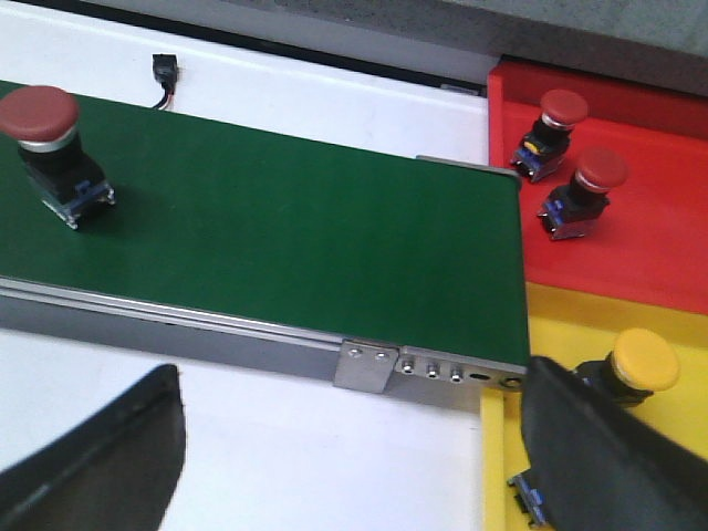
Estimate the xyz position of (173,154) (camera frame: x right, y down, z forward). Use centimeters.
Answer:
(-11.9, -6.6, 36.7)

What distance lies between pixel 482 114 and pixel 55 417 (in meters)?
0.437

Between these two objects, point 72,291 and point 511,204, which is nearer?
point 72,291

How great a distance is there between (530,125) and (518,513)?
13.86 inches

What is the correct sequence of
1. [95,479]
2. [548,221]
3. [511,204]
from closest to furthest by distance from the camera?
[95,479], [511,204], [548,221]

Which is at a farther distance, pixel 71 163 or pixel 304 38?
pixel 304 38

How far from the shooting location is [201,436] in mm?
337

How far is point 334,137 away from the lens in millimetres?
493

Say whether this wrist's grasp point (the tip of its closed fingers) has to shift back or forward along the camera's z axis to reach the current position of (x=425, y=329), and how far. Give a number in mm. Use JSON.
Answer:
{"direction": "forward", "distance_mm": 201}

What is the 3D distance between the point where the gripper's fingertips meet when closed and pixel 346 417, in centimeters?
24.7

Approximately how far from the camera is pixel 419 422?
356mm

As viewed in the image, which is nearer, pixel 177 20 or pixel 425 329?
pixel 425 329

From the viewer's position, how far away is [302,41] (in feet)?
1.765

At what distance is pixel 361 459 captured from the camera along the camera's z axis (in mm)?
338

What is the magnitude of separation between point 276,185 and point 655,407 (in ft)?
0.986

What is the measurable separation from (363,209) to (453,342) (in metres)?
0.106

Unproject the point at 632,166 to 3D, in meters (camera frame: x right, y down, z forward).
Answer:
(0.262, -0.080, 0.512)

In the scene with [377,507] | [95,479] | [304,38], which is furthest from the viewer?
[304,38]

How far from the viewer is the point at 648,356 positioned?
12.38 inches

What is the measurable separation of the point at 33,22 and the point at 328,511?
0.516 metres

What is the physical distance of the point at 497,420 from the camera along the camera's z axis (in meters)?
0.331

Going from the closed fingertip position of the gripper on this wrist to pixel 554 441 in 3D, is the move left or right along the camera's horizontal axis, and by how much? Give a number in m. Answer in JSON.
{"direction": "right", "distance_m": 0.034}

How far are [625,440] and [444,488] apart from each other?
28.0cm

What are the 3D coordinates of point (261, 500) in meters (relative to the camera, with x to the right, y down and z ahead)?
(-0.052, 0.144, 0.320)

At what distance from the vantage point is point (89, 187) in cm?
31.1

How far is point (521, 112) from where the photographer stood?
539mm

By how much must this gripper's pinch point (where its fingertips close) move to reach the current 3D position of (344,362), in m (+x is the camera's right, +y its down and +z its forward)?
(-0.006, 0.034, 0.210)
